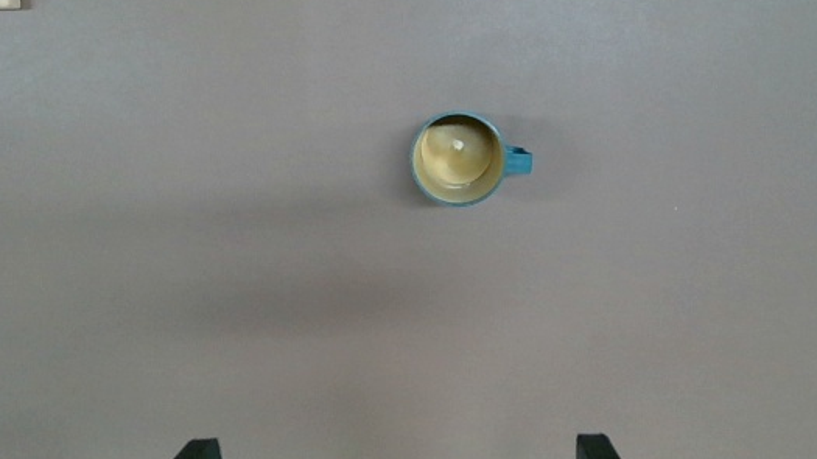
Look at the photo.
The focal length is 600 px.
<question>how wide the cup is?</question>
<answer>0.092 m</answer>
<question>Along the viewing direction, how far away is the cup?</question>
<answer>0.595 m</answer>
